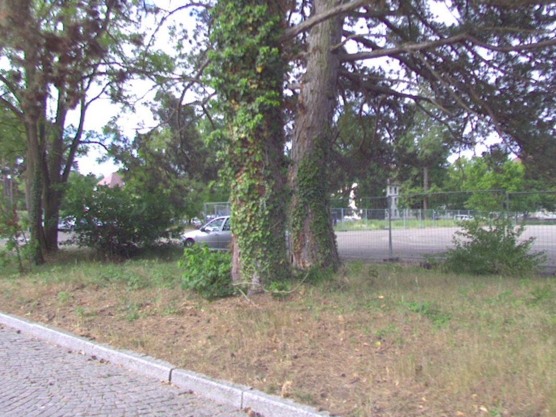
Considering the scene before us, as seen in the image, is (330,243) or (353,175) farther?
(353,175)

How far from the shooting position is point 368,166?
15.7 m

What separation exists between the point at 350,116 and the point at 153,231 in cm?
722

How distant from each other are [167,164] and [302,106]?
6997mm

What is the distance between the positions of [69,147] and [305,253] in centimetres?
989

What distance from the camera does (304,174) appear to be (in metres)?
9.52

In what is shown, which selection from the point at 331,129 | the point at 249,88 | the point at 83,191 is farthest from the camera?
the point at 83,191

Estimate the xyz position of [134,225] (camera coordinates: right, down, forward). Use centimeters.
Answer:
(-384, 44, 1428)

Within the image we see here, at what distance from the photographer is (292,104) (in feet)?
26.0

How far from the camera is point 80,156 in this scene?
18.7 m

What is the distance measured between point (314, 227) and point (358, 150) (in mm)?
6997

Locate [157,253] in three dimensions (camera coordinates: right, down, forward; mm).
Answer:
(-3536, 1290, 15628)

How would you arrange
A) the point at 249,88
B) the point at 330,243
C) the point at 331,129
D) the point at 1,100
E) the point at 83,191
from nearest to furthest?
1. the point at 249,88
2. the point at 330,243
3. the point at 331,129
4. the point at 83,191
5. the point at 1,100

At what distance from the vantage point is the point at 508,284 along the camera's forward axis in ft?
29.9

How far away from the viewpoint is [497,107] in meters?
11.2

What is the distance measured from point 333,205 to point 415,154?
778cm

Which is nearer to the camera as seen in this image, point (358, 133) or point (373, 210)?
point (358, 133)

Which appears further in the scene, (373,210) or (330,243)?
(373,210)

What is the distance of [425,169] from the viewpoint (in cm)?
1621

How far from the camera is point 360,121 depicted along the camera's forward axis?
13.9 m

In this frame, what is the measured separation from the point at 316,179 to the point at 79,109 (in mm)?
5397

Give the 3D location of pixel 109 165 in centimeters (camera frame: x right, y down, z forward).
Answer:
(-532, -134, 1685)

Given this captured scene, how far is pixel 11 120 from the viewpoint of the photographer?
15376 mm
